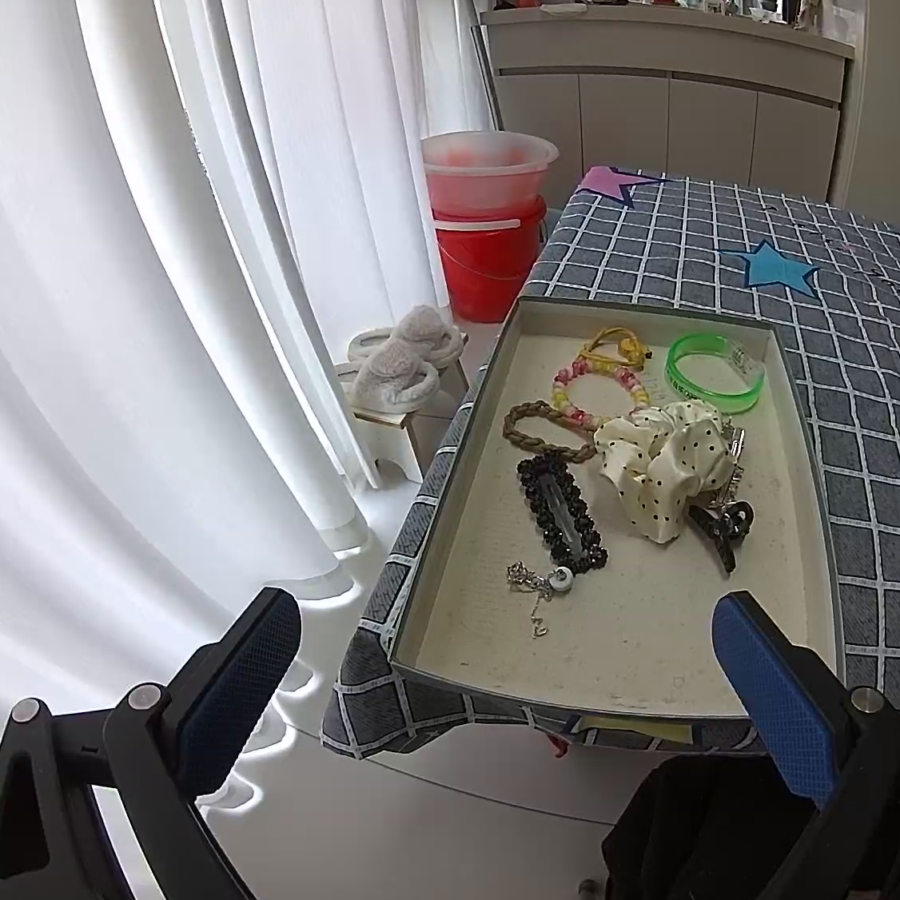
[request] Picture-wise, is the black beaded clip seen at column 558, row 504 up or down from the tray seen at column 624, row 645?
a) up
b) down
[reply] a) up
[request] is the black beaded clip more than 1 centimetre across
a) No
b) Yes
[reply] b) Yes
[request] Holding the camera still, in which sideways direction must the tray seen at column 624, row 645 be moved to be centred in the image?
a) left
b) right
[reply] a) left
